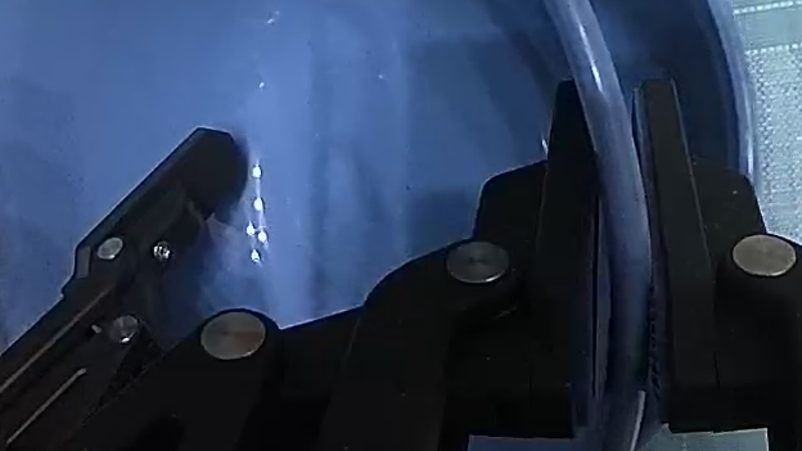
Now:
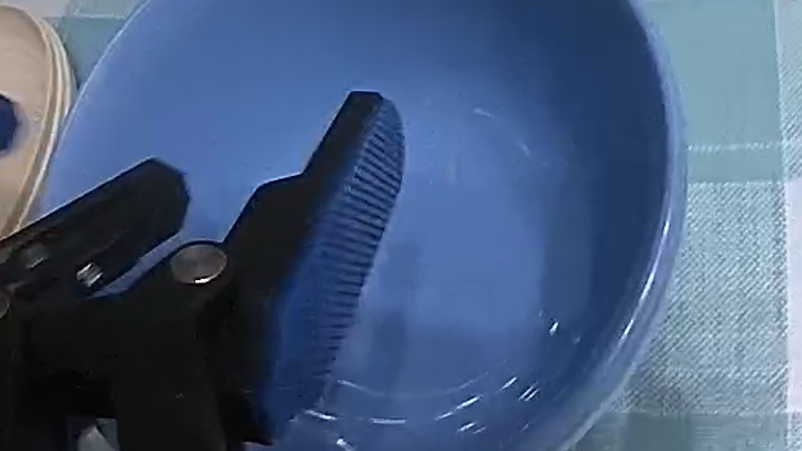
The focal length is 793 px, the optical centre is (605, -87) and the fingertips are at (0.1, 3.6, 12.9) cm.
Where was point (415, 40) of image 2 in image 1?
out of view
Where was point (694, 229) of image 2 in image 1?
[775, 98]
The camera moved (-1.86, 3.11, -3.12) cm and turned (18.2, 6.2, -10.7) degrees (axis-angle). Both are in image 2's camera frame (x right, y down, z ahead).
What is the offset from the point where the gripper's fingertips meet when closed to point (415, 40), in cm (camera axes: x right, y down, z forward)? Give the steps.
In image 1: out of view, so can't triangulate
Depth ~ 22.6 cm
Right of the camera ~ -5.6 cm
Down from the camera ~ 3.7 cm
Offset = (right, down, depth) - fingertips = (-5.6, 3.7, 22.6) - (0.1, 3.6, 12.9) = (-5.7, 0.1, 9.7) cm
Would the fingertips close on that exact spot? no
